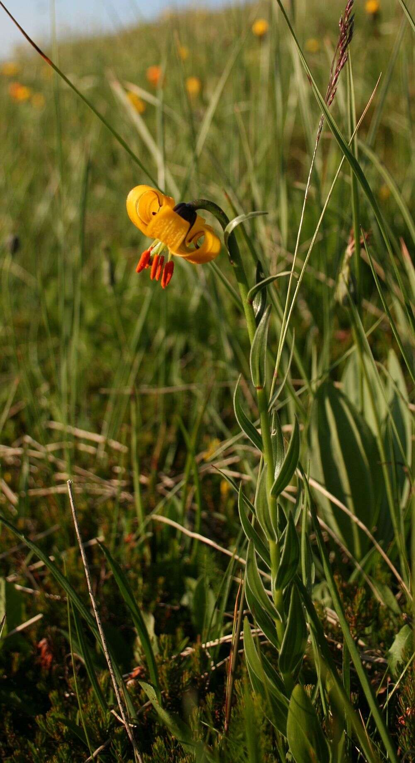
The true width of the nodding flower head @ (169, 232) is 6 cm.
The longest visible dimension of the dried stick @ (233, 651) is 10 cm.
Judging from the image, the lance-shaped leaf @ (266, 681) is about 7 cm long.
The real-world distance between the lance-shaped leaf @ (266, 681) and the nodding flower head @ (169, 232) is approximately 27 cm.
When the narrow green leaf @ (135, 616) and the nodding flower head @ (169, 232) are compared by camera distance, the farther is the narrow green leaf.
